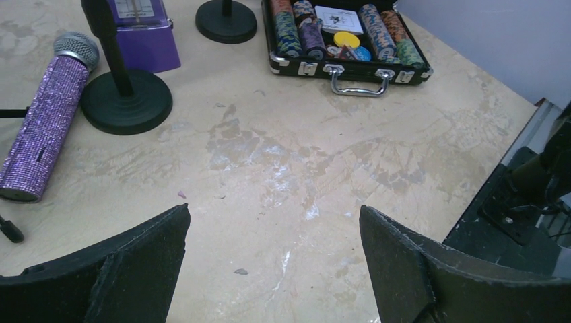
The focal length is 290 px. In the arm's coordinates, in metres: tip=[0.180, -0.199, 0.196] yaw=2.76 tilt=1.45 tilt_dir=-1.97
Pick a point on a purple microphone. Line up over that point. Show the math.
Purple microphone: pixel (43, 128)
Where the gripper would land: (247, 288)
Offset right in the picture: about -0.235 m
Offset up in the picture: about 0.144 m
Picture right, in the arm's axes = (cos(yaw), sin(yaw)) = (cos(2.76), sin(2.76)) = (-0.928, 0.372)
Picture up, in the arm's axes = (-sin(yaw), cos(yaw)) = (-0.372, -0.928)
Move = offset right * picture right + offset up * picture up = -0.235 * (-0.928, 0.372) + 0.144 * (-0.372, -0.928) = (0.165, -0.221) m
Goal = tip + move = (0.180, -0.199) + (0.165, -0.221) = (0.345, -0.420) m
Length of the move = sqrt(0.165^2 + (-0.221)^2) = 0.276 m
Lined up before the move (within 0.02 m)? 0.276 >= 0.02, so no
